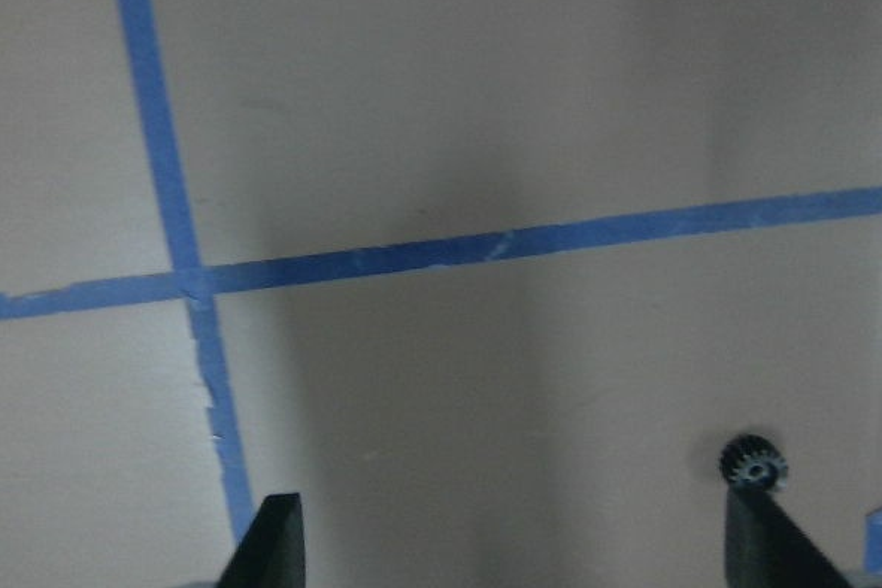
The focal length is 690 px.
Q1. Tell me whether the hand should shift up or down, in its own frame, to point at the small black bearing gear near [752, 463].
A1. The gripper should go down.

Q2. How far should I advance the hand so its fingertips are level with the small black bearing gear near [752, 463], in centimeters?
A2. Close to 8.1 centimeters.

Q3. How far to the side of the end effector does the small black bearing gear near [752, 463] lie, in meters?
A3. Approximately 0.092 meters right.

